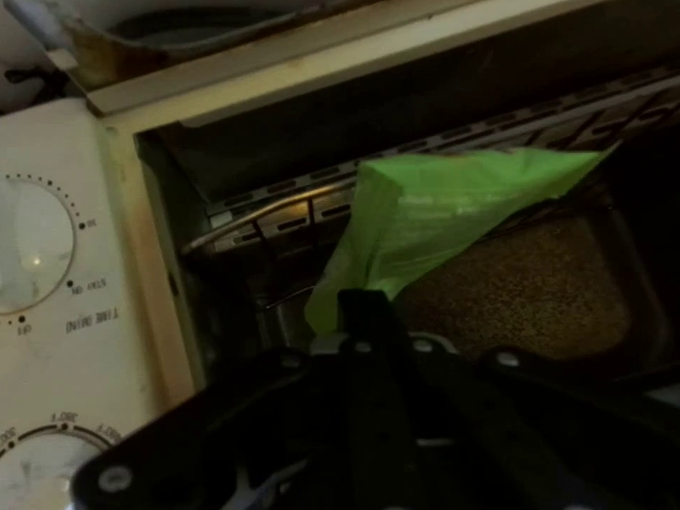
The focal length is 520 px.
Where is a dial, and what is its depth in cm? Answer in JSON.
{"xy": [8, 246], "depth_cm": 14.0}
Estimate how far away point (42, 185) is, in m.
0.150
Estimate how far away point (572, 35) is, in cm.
20.2
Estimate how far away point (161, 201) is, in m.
0.169
